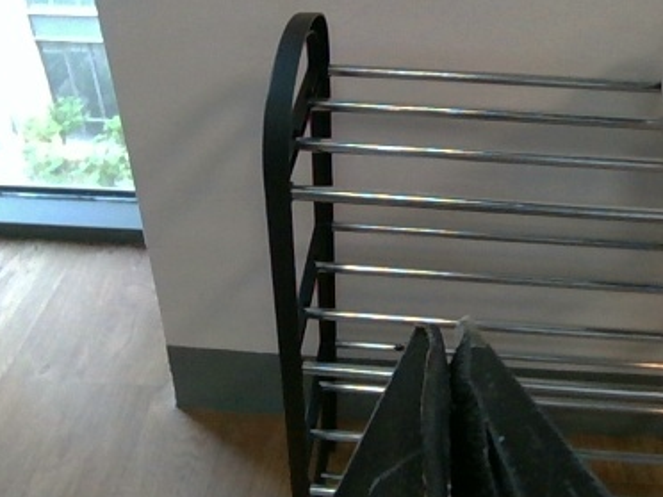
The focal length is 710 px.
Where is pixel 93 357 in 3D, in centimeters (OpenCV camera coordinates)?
(-31.9, 14.5, 99.3)

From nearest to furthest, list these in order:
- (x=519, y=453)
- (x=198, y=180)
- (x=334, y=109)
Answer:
(x=519, y=453)
(x=334, y=109)
(x=198, y=180)

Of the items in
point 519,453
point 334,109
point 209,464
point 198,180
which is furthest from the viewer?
point 209,464

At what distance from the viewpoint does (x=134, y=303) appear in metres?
1.070

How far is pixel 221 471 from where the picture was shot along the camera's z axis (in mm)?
847

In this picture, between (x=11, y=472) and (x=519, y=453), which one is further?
(x=11, y=472)

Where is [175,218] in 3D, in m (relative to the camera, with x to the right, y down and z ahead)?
(-0.151, -0.031, 0.703)

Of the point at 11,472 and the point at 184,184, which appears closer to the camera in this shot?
the point at 184,184

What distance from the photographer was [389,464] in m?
0.072

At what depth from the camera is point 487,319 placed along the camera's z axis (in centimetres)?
72.3

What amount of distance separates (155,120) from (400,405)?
590 mm

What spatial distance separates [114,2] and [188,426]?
529 millimetres

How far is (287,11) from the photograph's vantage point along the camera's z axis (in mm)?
549

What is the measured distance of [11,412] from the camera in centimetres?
92.9

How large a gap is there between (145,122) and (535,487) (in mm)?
611

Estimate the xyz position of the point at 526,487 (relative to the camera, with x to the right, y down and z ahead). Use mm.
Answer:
(19, 23, 68)

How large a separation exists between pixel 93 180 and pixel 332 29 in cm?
81.0

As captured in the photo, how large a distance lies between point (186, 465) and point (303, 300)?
0.401 m

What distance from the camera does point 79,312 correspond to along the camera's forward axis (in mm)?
1061

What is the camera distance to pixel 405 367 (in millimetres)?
88

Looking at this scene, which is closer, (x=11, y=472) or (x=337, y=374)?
(x=337, y=374)

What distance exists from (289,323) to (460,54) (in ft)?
0.813

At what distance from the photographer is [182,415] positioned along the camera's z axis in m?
0.910
